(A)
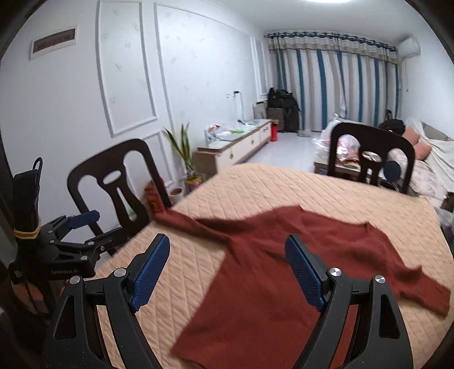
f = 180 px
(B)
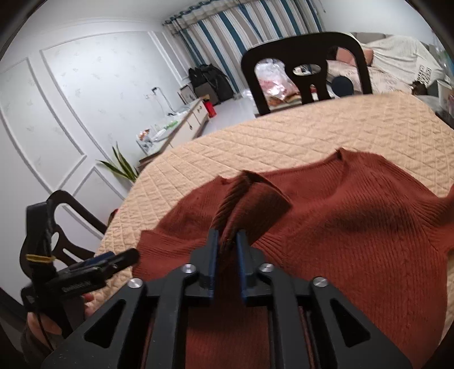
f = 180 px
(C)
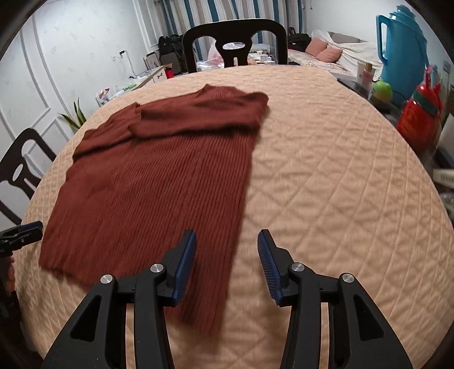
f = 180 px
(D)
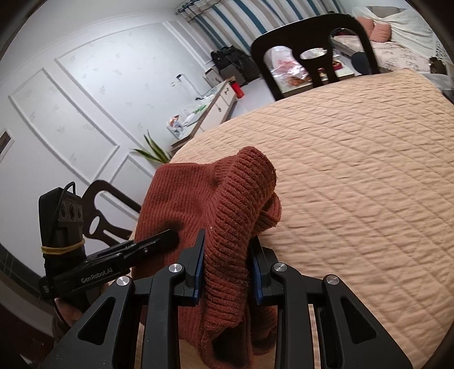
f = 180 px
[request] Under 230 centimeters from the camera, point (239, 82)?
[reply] no
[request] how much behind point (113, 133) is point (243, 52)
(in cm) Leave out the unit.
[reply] 138.9
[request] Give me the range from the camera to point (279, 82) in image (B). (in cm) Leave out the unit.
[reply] 104.8
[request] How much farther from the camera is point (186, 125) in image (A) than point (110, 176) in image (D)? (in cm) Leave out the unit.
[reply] 46.6
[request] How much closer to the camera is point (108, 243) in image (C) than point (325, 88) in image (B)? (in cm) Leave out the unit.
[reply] 24.0
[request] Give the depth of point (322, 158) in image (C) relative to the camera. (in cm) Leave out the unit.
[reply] 17.6
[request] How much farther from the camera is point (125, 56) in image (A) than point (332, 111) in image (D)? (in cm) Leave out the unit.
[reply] 67.4
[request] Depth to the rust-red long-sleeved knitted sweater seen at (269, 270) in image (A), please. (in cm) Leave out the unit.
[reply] 26.4
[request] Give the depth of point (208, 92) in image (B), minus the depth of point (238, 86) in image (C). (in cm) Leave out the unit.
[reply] 281.8
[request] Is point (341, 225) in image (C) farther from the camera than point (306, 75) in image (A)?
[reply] no
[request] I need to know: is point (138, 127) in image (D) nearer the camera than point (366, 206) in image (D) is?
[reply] no
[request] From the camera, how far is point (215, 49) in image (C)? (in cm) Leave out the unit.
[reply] 111.2
